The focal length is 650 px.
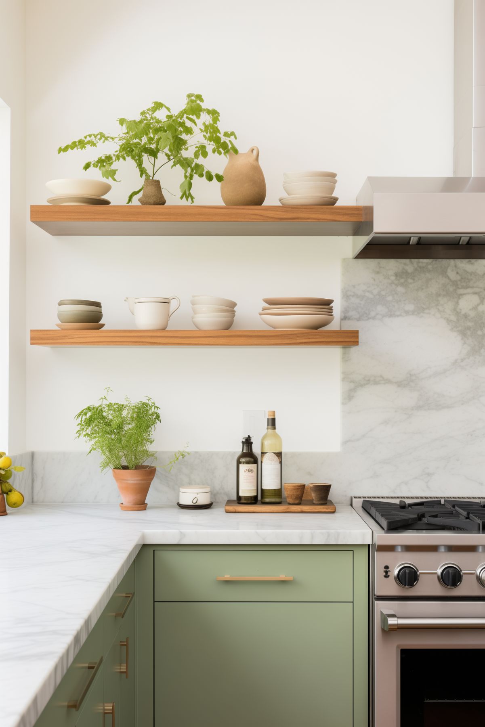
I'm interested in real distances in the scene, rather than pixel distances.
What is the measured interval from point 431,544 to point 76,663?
1.08m

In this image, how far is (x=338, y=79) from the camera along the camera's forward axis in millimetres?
2549

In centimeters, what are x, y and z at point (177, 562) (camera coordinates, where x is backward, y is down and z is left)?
(-197, 60, 20)

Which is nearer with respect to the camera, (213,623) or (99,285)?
(213,623)

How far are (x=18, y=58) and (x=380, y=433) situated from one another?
1.98 m

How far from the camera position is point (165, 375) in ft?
8.28

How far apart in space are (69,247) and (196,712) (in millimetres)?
1704

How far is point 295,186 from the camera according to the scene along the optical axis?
7.45 ft

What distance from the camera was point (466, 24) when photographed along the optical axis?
238cm

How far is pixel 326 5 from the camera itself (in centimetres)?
255

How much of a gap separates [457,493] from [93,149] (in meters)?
1.94

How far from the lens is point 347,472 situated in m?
2.49

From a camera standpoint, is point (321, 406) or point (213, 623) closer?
point (213, 623)

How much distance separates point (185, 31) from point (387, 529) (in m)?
2.00

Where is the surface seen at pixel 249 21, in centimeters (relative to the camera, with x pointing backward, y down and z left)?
(-254, -134, -3)

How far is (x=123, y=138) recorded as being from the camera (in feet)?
7.80

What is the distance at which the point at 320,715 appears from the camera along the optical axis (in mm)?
1944

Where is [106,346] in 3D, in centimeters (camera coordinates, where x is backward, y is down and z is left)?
(-244, -6, 51)

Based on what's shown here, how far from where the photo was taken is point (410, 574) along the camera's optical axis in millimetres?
1854

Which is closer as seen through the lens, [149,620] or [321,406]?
[149,620]

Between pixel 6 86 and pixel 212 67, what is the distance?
2.55 feet
